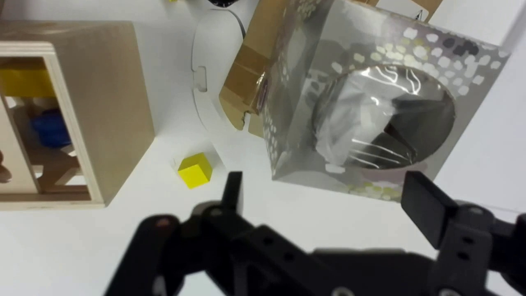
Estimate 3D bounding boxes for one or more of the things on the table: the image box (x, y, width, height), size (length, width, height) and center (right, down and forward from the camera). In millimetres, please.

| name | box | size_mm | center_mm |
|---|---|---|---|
| yellow cube | [178, 153, 34, 36] | [32, 31, 29] | [-84, 26, 382] |

